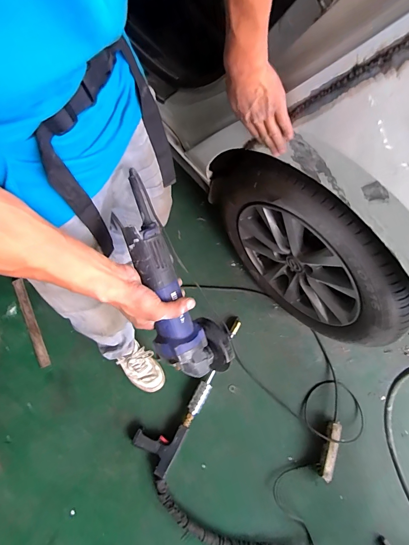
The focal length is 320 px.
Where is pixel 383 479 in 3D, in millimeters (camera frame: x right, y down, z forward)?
(598, 694, 1078)

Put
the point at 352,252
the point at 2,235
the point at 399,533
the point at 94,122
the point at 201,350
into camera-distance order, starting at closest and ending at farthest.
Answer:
the point at 2,235 → the point at 94,122 → the point at 201,350 → the point at 352,252 → the point at 399,533

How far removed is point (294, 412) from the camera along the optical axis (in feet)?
3.768

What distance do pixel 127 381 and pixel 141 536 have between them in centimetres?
49.9

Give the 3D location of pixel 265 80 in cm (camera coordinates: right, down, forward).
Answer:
(9.0, -28.4, 47.6)

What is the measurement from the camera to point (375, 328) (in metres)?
0.777

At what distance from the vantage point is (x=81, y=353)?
1.165 metres

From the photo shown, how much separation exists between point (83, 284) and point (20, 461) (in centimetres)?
105.6

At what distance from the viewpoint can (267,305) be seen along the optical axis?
4.080 feet

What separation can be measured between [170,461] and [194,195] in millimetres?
968

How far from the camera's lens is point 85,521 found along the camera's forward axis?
41.90 inches

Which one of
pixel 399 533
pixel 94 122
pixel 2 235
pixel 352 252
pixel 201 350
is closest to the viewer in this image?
pixel 2 235

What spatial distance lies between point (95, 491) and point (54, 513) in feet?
0.461

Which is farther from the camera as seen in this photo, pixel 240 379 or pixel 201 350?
pixel 240 379

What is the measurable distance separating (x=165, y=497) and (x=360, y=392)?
76.4 cm

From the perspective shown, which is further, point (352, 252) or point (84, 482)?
point (84, 482)

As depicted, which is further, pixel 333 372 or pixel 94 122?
pixel 333 372

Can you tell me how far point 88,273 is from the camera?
1.334ft

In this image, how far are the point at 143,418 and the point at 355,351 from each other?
81.7 centimetres

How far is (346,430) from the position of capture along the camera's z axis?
3.627ft

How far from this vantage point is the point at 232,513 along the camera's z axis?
41.01 inches

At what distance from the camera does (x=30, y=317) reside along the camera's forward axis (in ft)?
3.830

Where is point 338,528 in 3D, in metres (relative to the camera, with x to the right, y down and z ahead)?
(0.442, 0.844, 1.061)
